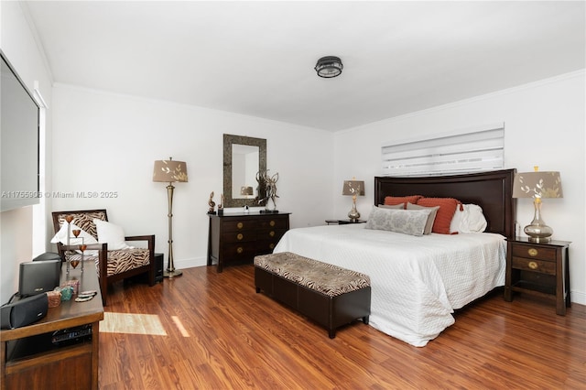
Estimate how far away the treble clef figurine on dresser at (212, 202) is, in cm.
448.0
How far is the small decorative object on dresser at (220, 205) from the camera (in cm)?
450.0
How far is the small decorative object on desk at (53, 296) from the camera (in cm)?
150.8
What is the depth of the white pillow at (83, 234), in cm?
214.9
